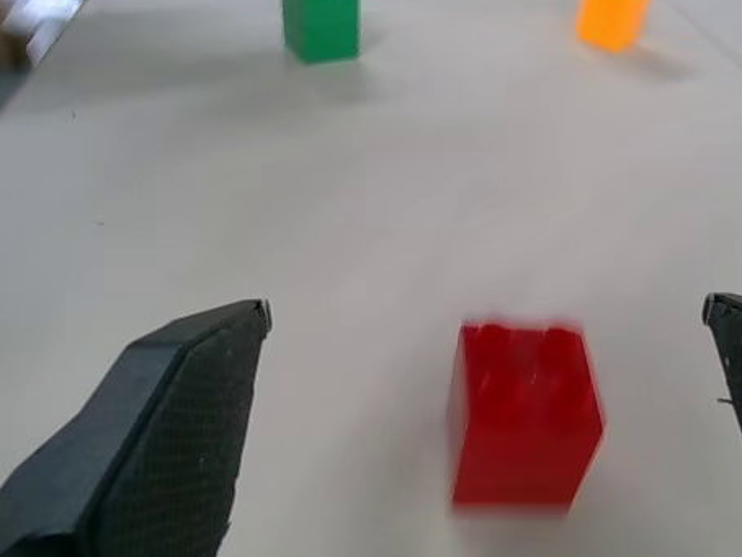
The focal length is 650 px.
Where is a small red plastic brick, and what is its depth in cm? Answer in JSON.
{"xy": [527, 420], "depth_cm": 14.2}
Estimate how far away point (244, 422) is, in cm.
9.3
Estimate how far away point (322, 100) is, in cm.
31.5
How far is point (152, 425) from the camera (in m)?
0.065
